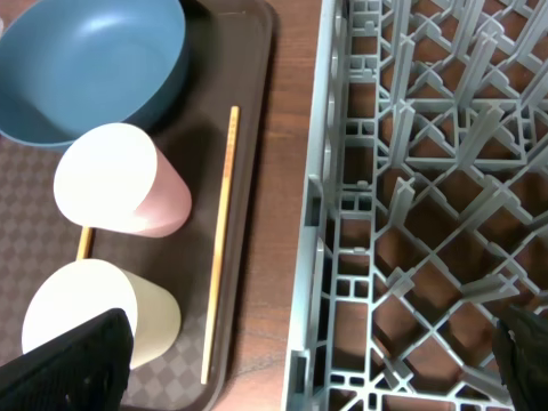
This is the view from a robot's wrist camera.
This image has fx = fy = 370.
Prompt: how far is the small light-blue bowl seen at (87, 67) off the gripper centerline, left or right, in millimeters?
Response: Left by 237 millimeters

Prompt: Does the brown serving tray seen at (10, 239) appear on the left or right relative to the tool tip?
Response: Left

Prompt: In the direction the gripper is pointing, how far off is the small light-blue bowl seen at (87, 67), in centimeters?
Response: 34.6 centimeters

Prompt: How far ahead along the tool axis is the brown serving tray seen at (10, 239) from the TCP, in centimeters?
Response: 22.8 centimeters

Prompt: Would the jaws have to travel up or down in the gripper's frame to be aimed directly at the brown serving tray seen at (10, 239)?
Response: Down

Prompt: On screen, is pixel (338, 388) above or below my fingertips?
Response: Below

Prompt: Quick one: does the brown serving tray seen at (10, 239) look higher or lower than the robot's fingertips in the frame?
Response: Higher

